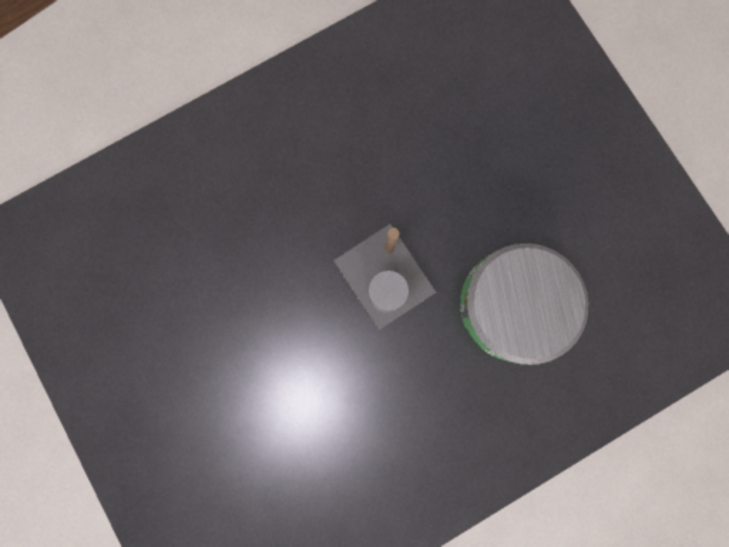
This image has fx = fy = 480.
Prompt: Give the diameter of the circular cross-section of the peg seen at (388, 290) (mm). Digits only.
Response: 26

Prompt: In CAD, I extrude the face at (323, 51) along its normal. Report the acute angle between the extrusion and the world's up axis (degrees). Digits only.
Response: 0

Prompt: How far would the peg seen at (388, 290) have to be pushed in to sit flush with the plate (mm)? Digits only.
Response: 46

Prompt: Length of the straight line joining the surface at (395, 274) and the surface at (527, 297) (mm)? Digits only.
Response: 98

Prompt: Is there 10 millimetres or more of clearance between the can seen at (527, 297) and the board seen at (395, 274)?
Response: Yes.

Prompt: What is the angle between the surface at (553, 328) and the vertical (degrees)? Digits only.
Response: 90

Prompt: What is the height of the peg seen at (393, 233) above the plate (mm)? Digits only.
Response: 58

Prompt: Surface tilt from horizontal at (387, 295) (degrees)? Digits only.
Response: 0

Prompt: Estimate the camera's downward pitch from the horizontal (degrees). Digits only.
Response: 83

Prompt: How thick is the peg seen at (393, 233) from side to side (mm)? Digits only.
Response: 7

